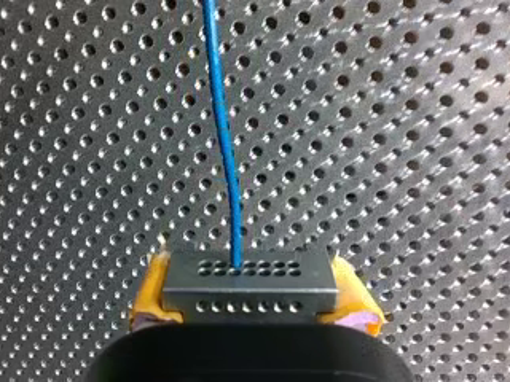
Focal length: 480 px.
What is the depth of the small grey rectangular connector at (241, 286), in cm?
11.7
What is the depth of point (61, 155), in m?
0.348
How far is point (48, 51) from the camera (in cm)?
31.9
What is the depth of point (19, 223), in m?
0.378
